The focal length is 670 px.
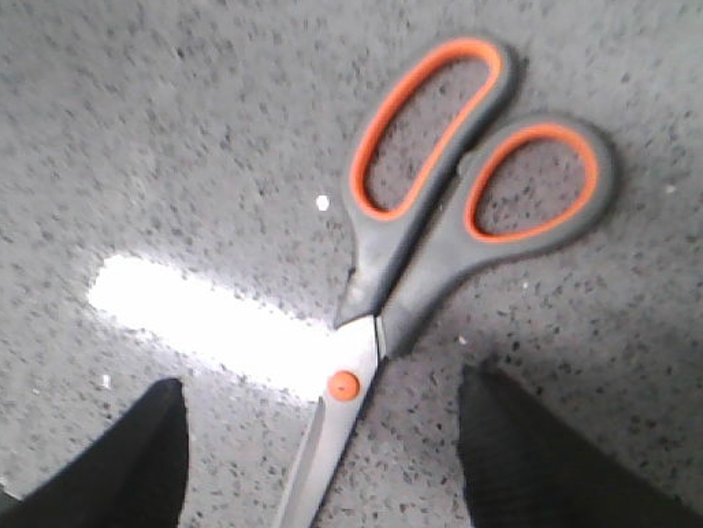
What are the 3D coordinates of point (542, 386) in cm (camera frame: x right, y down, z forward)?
(5.8, 3.7, 21.0)

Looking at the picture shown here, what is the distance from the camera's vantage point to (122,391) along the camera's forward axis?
0.24m

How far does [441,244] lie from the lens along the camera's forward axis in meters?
0.21

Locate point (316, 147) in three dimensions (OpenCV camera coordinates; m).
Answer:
(-0.012, -0.040, 0.227)

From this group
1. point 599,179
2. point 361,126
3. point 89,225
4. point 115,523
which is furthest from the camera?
point 89,225

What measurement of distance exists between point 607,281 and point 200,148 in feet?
0.47

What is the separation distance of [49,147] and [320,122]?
104 millimetres

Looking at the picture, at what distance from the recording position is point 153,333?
0.23m

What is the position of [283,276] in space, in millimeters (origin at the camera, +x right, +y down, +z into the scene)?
(-23, 4, 227)

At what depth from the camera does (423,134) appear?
22.0 centimetres

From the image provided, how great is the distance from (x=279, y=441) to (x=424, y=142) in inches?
4.32

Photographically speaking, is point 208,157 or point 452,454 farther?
point 208,157

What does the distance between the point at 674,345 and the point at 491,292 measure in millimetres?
54

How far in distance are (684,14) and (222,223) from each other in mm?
162

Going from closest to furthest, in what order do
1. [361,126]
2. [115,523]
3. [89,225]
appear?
[115,523] → [361,126] → [89,225]

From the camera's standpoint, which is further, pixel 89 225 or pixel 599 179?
pixel 89 225

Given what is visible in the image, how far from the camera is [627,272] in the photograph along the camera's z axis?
207 millimetres

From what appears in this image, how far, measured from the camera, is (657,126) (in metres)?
0.21

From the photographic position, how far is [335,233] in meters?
0.23

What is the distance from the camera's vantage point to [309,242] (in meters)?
0.23

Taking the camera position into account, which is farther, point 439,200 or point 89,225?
point 89,225

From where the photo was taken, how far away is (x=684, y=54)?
8.17 inches

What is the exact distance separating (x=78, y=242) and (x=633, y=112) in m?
0.19
